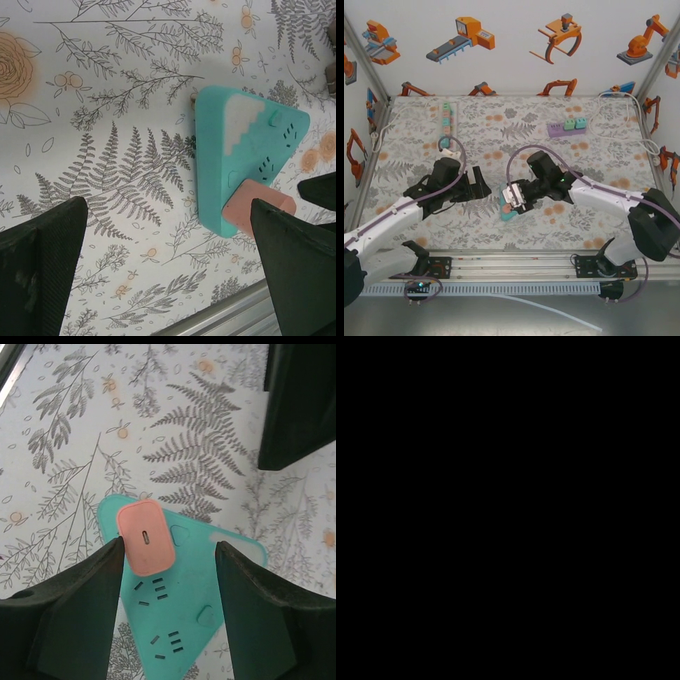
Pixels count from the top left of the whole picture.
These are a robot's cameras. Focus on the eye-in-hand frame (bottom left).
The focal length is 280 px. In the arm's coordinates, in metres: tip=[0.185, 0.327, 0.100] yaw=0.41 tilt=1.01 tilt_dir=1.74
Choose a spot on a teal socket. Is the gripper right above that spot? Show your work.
Teal socket: at (185, 624)
Where the gripper would land: (133, 543)
Offset right in the picture ≈ 0.031 m
Offset up in the picture ≈ -0.058 m
Picture right, in the arm's axes = (cos(yaw), sin(yaw)) = (cos(0.41), sin(0.41)) = (0.917, 0.399)
Picture up, in the arm's axes = (-sin(yaw), cos(yaw)) = (-0.399, 0.917)
Move = offset right * picture right + offset up * picture up = 0.031 * (0.917, 0.399) + (-0.058) * (-0.399, 0.917) = (0.052, -0.041) m
Goal = tip + move = (0.185, 0.327) + (0.052, -0.041) = (0.237, 0.286) m
Length of the move = sqrt(0.052^2 + (-0.041)^2) = 0.066 m
Lined up (within 0.02 m)? 0.066 >= 0.02, so no
